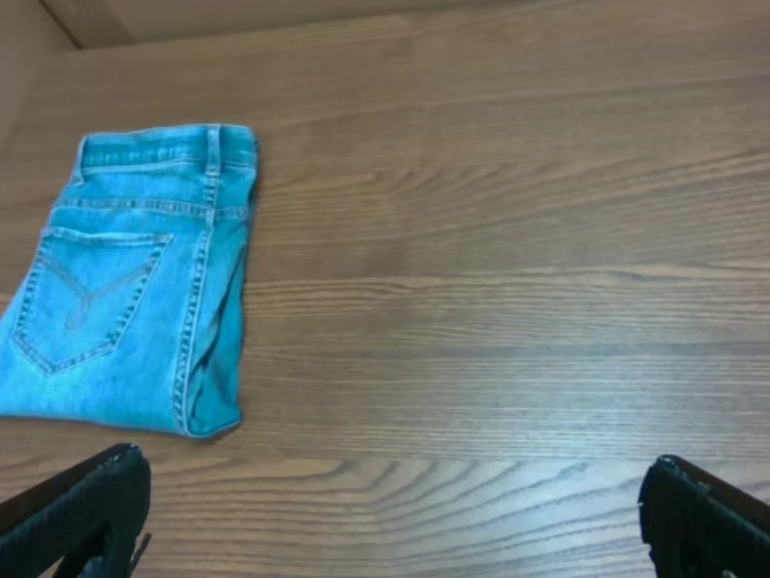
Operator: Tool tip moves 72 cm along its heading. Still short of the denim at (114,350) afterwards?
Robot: nope
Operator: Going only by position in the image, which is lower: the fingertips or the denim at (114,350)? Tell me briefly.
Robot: The fingertips are lower in the image.
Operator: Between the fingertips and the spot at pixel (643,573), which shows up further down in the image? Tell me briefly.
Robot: The spot at pixel (643,573) is further down in the image.
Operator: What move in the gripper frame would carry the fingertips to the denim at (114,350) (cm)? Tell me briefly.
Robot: You'd move 24.2 cm left, 16.7 cm down and 30.1 cm forward.
